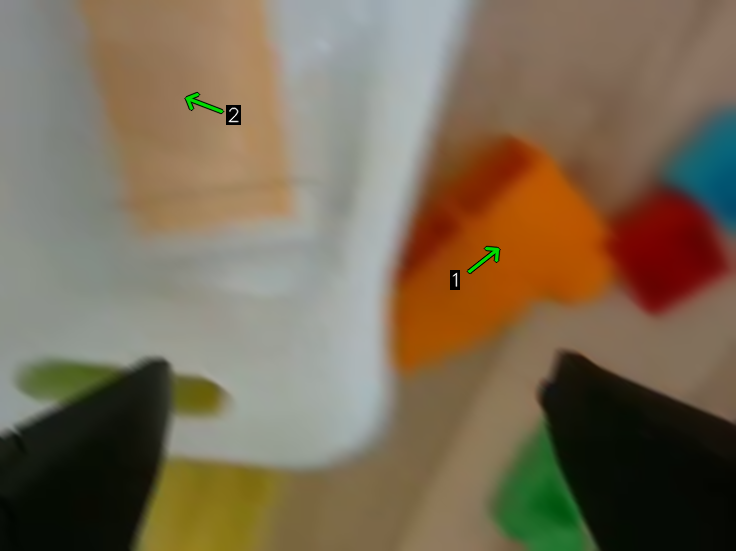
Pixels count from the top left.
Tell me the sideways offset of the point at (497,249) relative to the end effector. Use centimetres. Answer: 5.2 to the right
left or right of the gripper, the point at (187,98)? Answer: left
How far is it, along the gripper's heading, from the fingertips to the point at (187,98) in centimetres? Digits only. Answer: 7.7
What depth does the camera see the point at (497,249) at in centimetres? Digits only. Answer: 18.7
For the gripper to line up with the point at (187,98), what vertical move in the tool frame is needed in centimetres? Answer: 4.8 up
